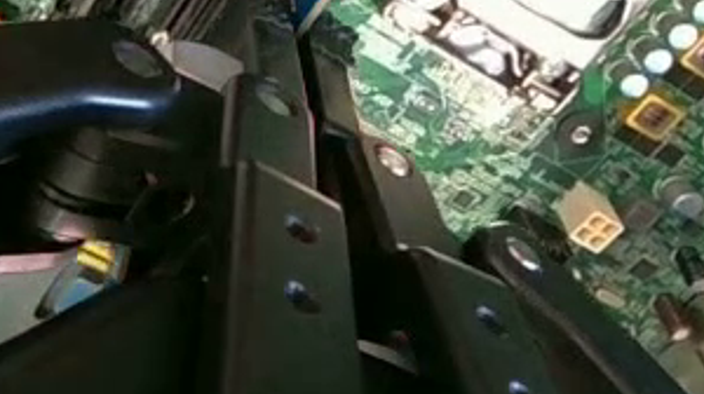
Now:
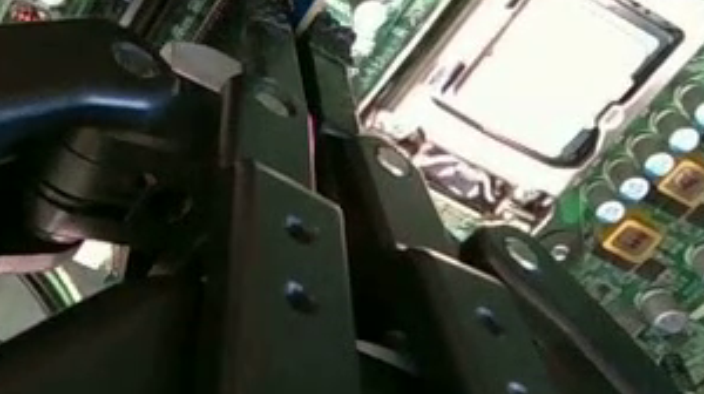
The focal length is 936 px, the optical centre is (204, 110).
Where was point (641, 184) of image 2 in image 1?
[664, 56]
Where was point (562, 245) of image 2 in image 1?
[584, 126]
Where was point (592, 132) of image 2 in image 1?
[619, 2]
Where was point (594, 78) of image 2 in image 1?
out of view
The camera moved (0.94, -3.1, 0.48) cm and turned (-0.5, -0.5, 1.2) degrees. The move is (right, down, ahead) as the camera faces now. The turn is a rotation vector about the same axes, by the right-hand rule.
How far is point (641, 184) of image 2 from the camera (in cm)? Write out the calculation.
Same point in image 1: (664, 56)
Lens distortion: small
Without the rotation = (664, 56) rotated by (0.5, 0.5, -1.2) degrees = (673, 38)
Disparity in y = 38 - 184 = -146 px
Pixels from centre = 38 - 110 = -72 px
Depth = (focal length * move down - pixels from centre * move ahead) / disparity = (936 * (-3.1) - (-72) * 0.48) / (-146) = (-2901.6 - (-34.56)) / (-146) = -2867.04 / (-146) = 19.6 cm
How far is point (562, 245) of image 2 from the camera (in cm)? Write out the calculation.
Same point in image 1: (584, 126)
Lens distortion: small
Without the rotation = (584, 126) rotated by (0.5, 0.5, -1.2) degrees = (594, 110)
Disparity in y = 110 - 245 = -135 px
Pixels from centre = 110 - 110 = 0 px
Depth = (focal length * move down - pixels from centre * move ahead) / disparity = (936 * (-3.1) - 0 * 0.48) / (-135) = (-2901.6 - 0) / (-135) = -2901.6 / (-135) = 21.5 cm
